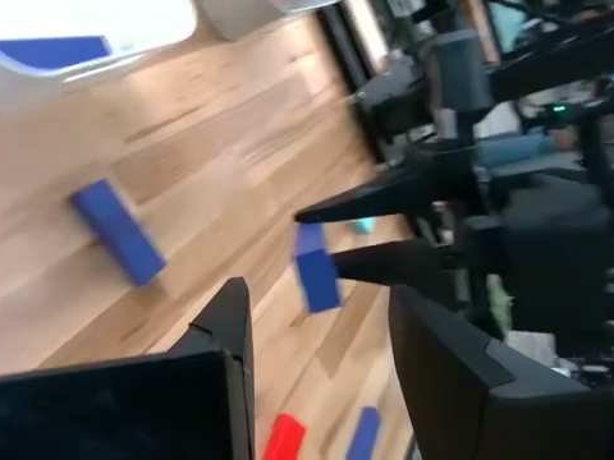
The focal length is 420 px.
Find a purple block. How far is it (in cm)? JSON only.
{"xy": [312, 260], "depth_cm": 15.9}
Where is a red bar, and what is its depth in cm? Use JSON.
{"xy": [287, 429], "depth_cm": 37.2}
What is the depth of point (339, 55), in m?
0.573
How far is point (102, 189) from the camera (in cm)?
28.0
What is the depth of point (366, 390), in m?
0.503
